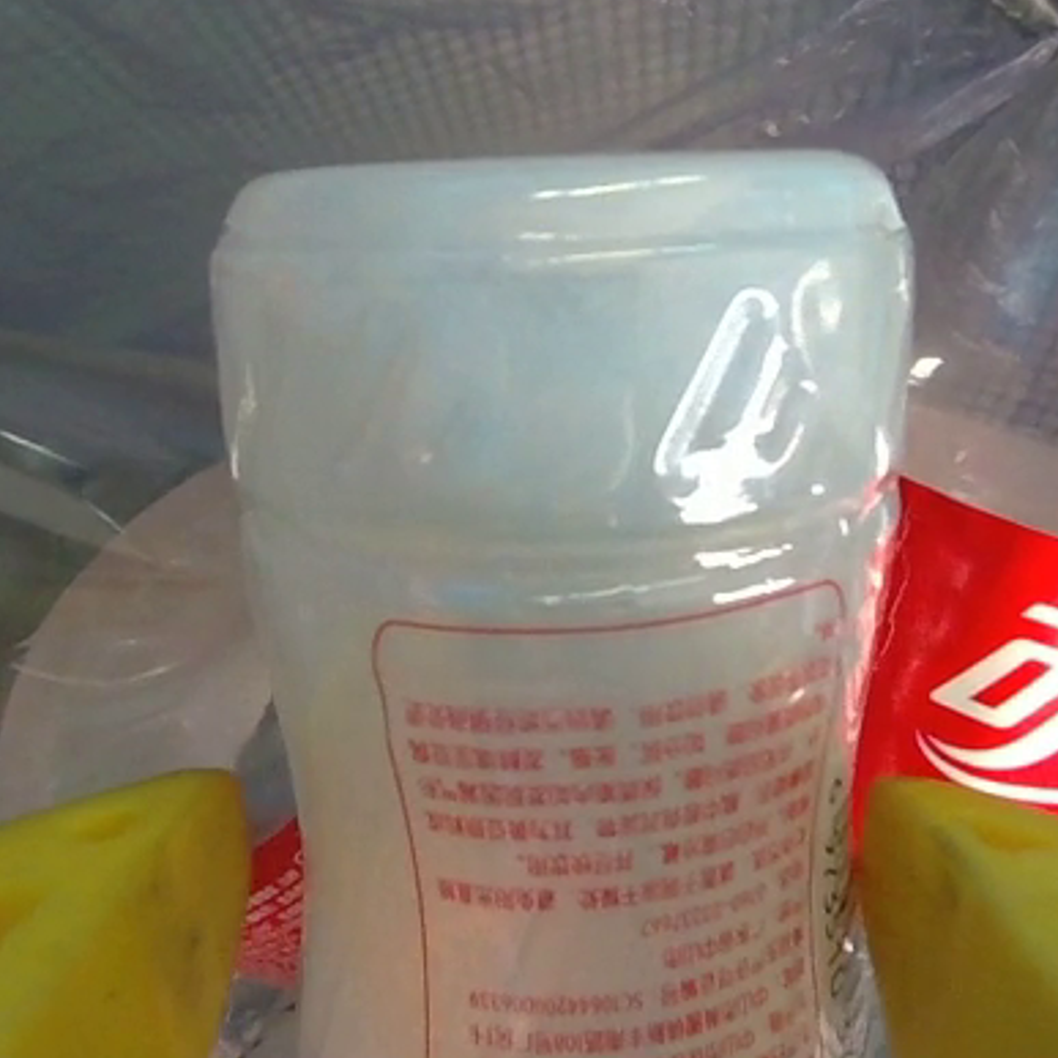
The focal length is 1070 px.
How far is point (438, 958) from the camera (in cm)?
7.9
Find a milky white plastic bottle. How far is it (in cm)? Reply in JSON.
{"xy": [561, 608], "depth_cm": 7.2}
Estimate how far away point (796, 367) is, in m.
0.075
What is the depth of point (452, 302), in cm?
6.9
